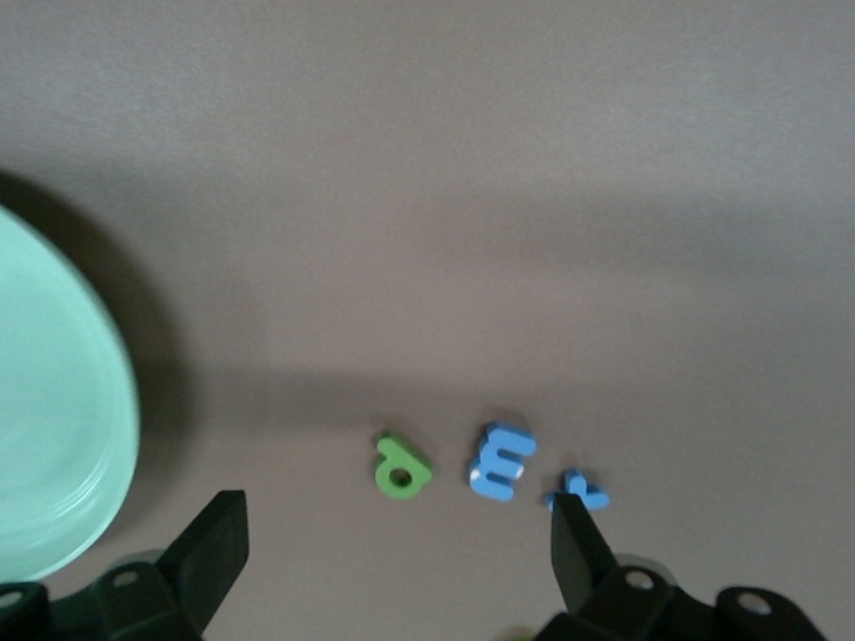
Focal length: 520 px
In the wrist camera image, pointing straight at the mint-green plate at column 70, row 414 requires the gripper to move up.
The side offset from the fingertips to the mint-green plate works out to fifteen centimetres to the left.
The approach-axis offset between the TCP and the mint-green plate is seven centimetres.
